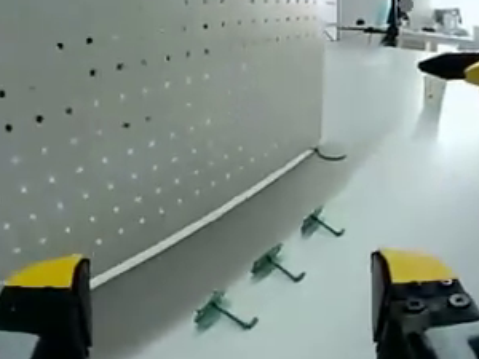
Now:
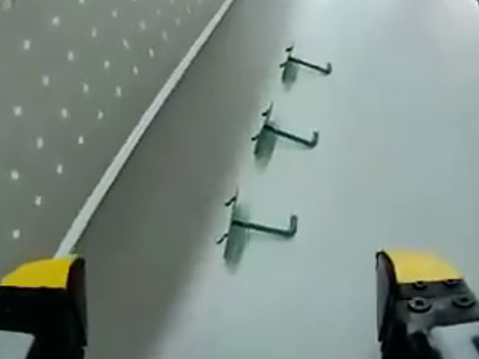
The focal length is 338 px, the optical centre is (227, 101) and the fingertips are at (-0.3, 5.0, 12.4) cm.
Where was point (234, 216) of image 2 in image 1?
[215, 300]
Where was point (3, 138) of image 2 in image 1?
[69, 207]
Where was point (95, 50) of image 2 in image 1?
[152, 178]
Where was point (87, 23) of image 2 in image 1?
[155, 158]
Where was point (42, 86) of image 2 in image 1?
[106, 189]
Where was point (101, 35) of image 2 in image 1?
[161, 170]
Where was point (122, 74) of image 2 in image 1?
[168, 200]
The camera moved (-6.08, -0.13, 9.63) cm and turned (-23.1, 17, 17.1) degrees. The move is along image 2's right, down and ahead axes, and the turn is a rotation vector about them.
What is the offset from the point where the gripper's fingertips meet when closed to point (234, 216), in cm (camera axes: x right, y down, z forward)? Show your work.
Same point in image 1: (215, 300)
Lens distortion: too large to triangulate
Depth: about 20.7 cm
Right of the camera: about 0.5 cm
Down from the camera: about 7.3 cm
From the fingertips = (right, down, depth) - fingertips = (0.5, 7.3, 20.7) - (-0.3, 5.0, 12.4) = (0.8, 2.3, 8.3) cm
Between the fingers? no
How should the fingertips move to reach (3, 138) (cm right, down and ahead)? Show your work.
Same point in image 1: (69, 207)
Lens distortion: too large to triangulate
Depth: about 15.0 cm
Right of the camera: about -11.8 cm
Down from the camera: about 2.0 cm
From the fingertips = (right, down, depth) - fingertips = (-11.8, 2.0, 15.0) - (-0.3, 5.0, 12.4) = (-11.5, -3.0, 2.6) cm
Between the fingers? no
